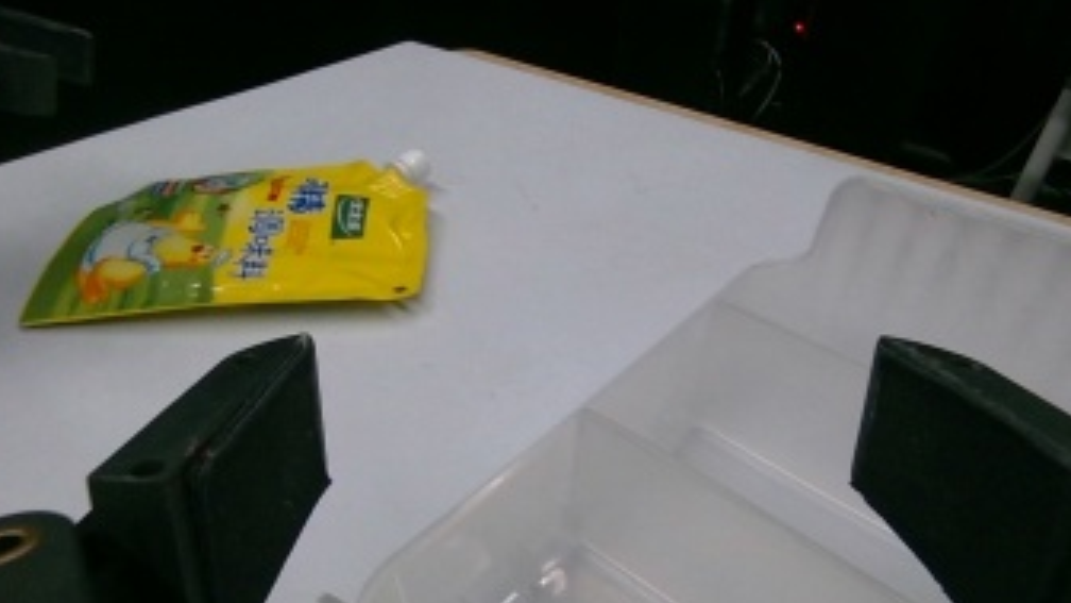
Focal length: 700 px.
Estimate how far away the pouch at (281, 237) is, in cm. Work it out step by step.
Physical size ≈ 20.3 cm
Edges: (57, 253), (429, 227)
Apparent size = √((429 − 57)² + (253 − 227)²) = 373 px
Depth = focal length × physical size / apparent size = 700 × 20.3 / 373 = 38.1 cm
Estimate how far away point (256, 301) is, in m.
0.34
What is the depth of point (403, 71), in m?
0.62
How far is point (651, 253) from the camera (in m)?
0.38
